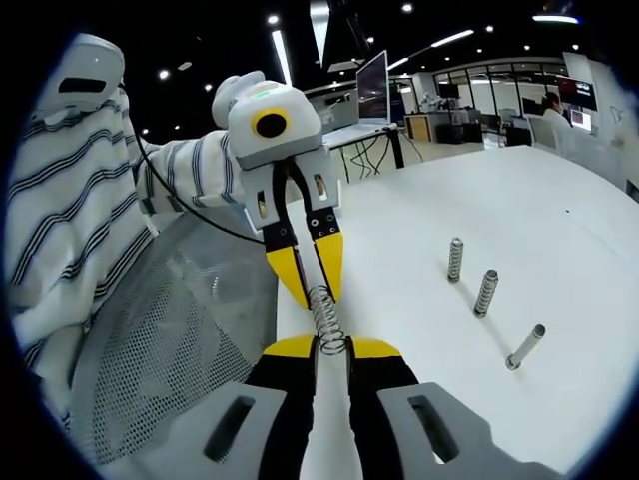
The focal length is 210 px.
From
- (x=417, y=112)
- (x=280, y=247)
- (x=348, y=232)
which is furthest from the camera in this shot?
(x=417, y=112)

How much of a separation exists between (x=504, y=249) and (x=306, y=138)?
301 mm

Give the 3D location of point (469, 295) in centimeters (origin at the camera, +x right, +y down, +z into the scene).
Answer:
(16.4, 6.0, 19.9)

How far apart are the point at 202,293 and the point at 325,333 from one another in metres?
0.207

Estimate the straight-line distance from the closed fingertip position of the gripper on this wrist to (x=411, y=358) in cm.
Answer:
9.8

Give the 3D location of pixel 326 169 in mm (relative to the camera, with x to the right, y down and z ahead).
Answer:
(-1, -63, 172)

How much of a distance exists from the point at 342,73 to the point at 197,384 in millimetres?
6426

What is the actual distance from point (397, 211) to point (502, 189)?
0.283m

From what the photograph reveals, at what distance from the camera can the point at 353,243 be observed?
359mm

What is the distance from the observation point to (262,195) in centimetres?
17.1

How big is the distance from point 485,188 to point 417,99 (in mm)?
6101

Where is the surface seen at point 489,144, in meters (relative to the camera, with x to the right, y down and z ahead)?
(3.403, -2.090, 3.105)

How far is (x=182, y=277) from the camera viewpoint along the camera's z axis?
227 mm

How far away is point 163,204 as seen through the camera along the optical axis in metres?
0.242

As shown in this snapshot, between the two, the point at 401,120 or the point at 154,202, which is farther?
the point at 401,120

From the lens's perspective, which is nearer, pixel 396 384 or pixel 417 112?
pixel 396 384

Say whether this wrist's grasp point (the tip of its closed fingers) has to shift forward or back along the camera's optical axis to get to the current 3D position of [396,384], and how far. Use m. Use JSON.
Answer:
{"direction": "back", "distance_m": 0.065}

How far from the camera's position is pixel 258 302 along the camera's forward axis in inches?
11.83

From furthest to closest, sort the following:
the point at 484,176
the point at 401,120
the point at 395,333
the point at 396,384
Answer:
the point at 401,120 → the point at 484,176 → the point at 395,333 → the point at 396,384

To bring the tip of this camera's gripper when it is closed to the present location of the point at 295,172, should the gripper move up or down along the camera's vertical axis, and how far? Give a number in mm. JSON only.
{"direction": "up", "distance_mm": 126}

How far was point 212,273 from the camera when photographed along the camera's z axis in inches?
10.92

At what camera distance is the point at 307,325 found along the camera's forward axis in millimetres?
240

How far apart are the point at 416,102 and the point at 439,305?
6.341 metres

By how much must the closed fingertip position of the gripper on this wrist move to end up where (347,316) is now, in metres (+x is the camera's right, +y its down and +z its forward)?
(0.019, 0.023, 0.110)

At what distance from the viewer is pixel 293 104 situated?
0.125 metres

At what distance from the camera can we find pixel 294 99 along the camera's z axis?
0.403 ft

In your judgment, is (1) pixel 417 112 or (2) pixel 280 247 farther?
(1) pixel 417 112
